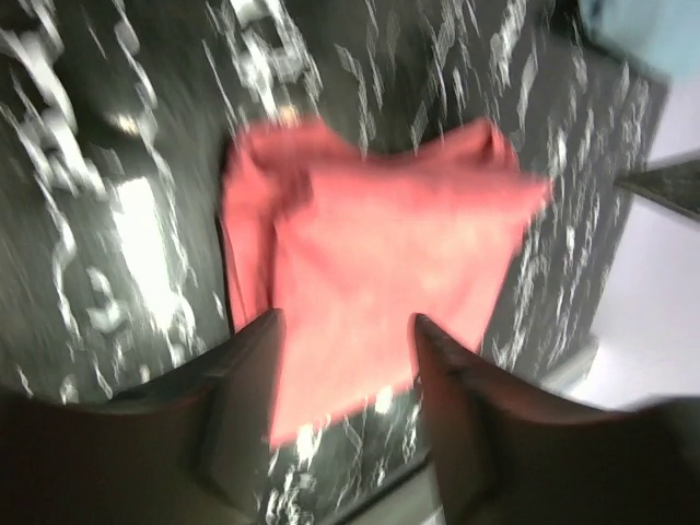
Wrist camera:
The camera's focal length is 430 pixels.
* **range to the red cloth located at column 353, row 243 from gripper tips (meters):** 0.123
